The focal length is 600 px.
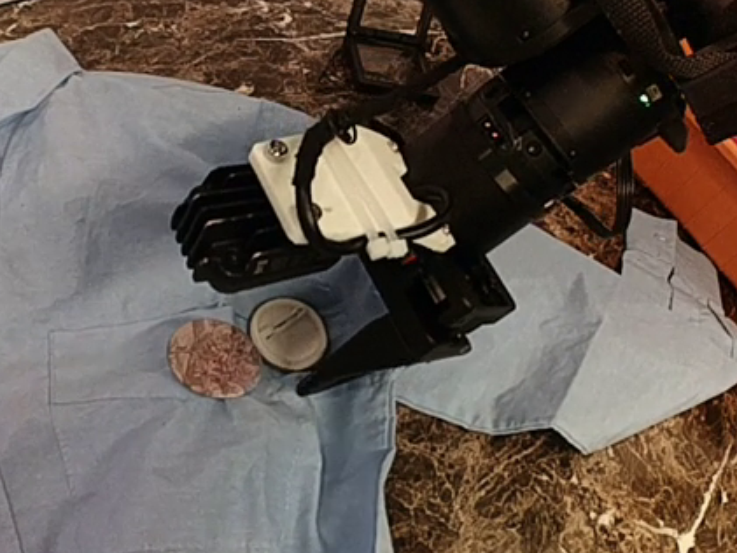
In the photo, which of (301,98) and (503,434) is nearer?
(503,434)

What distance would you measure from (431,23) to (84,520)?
0.463 meters

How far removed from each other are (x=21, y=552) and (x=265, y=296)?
174mm

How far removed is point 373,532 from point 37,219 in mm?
222

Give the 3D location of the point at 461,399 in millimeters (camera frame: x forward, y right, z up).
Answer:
(315, 50, -66)

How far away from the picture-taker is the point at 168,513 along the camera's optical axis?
0.664 ft

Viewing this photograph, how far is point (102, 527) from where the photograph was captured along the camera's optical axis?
198 millimetres

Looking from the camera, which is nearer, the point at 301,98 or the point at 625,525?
the point at 625,525

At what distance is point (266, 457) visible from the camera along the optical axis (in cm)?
23.3

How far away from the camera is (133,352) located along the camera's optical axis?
0.265m

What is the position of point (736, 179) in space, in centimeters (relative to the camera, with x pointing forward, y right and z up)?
(41.3, 29.2, 7.9)

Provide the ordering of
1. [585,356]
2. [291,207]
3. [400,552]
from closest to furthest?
[291,207] → [400,552] → [585,356]

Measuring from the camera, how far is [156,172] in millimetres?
307

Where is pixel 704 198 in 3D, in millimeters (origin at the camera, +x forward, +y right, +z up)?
(450, 283, 67)

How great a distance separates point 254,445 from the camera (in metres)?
0.233

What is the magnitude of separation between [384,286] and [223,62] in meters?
0.271

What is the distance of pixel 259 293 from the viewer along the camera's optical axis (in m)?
0.309

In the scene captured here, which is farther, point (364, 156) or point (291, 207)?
point (364, 156)

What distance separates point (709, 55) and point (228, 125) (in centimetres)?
27.0

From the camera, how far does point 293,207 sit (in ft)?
0.579

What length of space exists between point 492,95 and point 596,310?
206 millimetres

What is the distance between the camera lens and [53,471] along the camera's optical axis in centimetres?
22.1

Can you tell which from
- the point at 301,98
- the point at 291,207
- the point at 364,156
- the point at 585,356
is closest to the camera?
the point at 291,207
